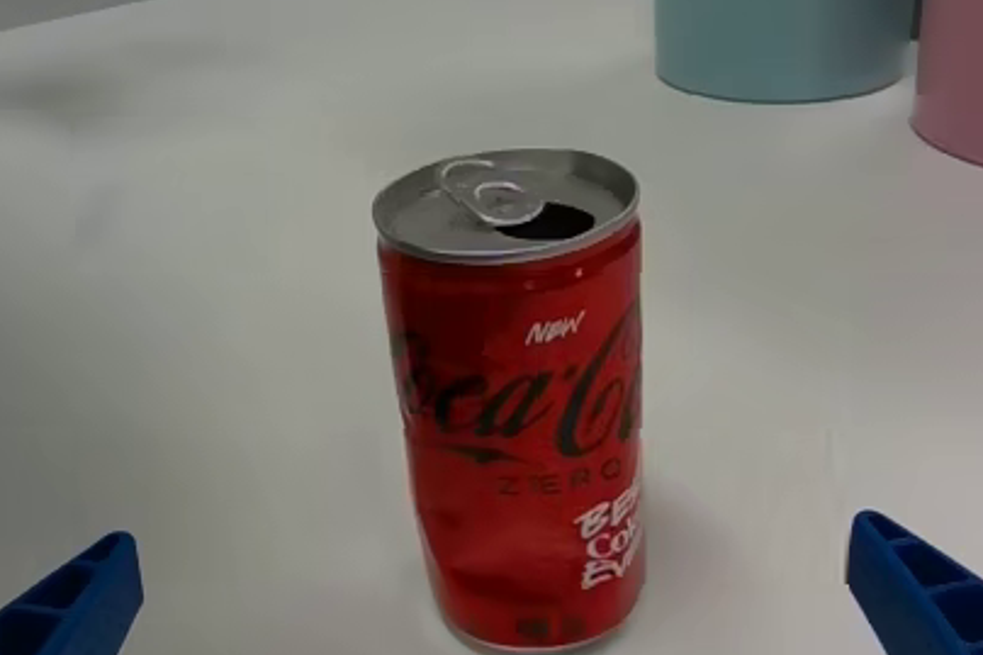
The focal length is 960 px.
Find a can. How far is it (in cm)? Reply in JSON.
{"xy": [517, 407], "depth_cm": 18.0}
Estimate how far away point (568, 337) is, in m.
0.174
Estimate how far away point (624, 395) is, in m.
0.191
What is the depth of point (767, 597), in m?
0.225
